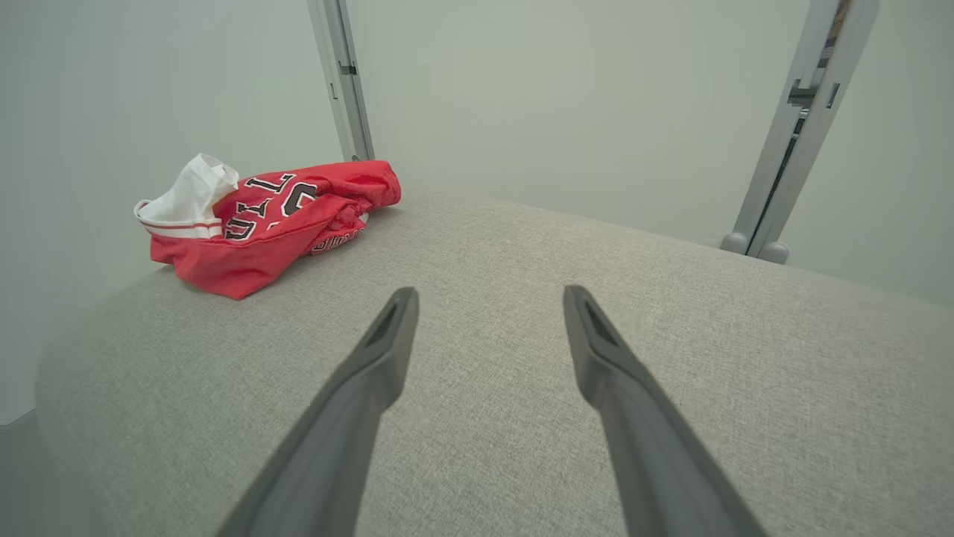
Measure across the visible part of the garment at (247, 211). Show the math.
Real size ≈ 22.5 cm
Opposite edges: (157, 261), (336, 163)
Size in the image = √((336 − 157)² + (261 − 163)²) = 204 px
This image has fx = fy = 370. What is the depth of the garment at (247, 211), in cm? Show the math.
Distance = focal length × real size ÷ size in the image = 370 × 22.5 ÷ 204 = 40.8 cm
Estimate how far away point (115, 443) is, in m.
0.25
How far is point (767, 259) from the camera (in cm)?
65.9
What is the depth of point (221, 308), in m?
0.34
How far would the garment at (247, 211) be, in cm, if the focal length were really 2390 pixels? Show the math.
Distance = focal length × real size ÷ size in the image = 2390 × 22.5 ÷ 204 = 263.6 cm
